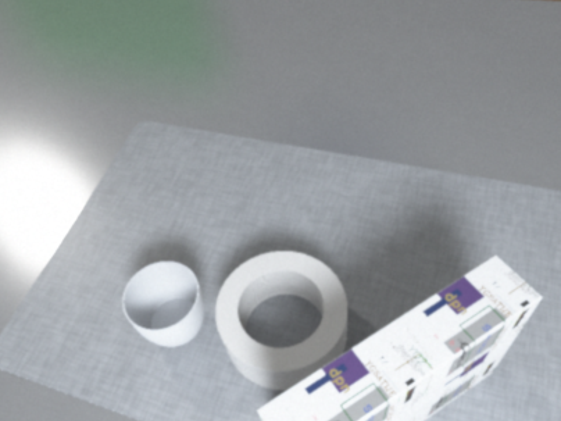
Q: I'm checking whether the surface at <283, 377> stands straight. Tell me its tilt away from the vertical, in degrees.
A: 1
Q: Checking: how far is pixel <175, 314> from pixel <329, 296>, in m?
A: 0.16
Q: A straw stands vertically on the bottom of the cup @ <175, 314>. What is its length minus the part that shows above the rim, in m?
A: 0.05
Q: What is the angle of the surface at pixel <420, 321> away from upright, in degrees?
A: 90
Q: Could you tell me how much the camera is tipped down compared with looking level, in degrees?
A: 53
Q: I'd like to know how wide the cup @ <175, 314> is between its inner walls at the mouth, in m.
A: 0.07
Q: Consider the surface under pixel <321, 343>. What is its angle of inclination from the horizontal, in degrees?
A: 1
